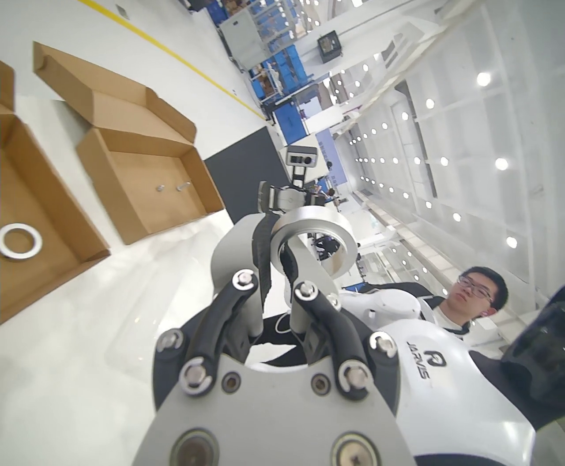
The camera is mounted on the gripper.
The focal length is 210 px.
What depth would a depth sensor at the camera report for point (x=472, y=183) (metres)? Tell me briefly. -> The camera is separated from point (x=472, y=183) by 4.36 m.
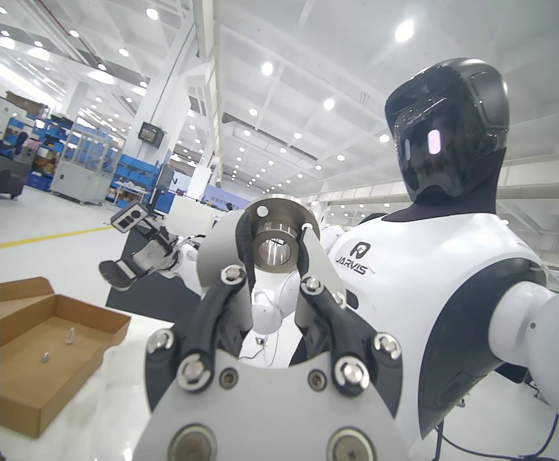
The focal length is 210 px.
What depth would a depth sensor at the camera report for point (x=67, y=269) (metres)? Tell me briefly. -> The camera is separated from point (x=67, y=269) by 2.11 m.
